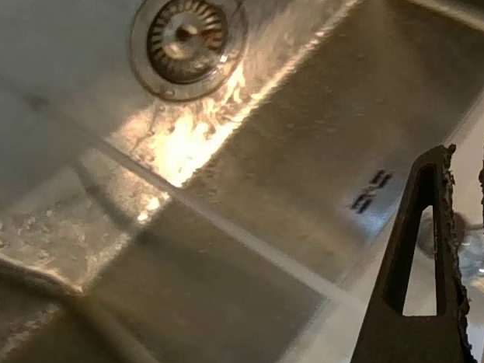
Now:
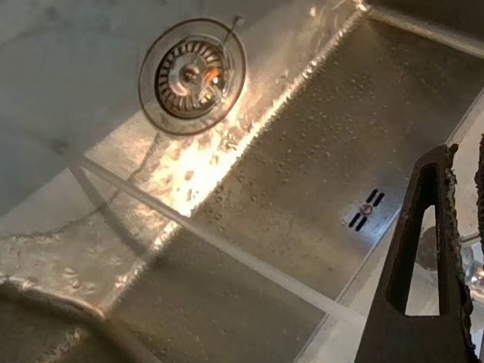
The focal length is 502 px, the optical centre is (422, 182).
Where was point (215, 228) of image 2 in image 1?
[207, 203]
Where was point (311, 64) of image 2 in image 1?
[317, 35]
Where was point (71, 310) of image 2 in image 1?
[44, 284]
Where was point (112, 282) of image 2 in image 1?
[92, 256]
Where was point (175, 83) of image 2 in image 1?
[169, 44]
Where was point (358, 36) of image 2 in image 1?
[368, 9]
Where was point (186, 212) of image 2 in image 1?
[177, 184]
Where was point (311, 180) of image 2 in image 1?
[312, 158]
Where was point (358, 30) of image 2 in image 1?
[368, 2]
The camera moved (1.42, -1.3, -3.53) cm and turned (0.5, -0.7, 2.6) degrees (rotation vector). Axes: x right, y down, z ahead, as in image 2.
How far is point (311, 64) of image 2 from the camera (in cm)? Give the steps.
In image 1: (317, 35)
Lens distortion: small
With the camera's turn undone = (317, 35) rotated by (-0.5, 0.7, -2.6) degrees = (317, 45)
Parallax in y = 45 - 64 = -19 px
Pixels from centre = 45 - 182 = -137 px
Depth = (focal length × move down - pixels from centre × move ahead) / parallax = (502 × (-1.3) - (-137) × (-3.53)) / (-19) = (-652.6 - 483.61) / (-19) = -1136.21 / (-19) = 59.8 cm
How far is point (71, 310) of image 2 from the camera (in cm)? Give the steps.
In image 1: (44, 284)
Lens distortion: too large to triangulate
Estimated depth ≈ 44.8 cm
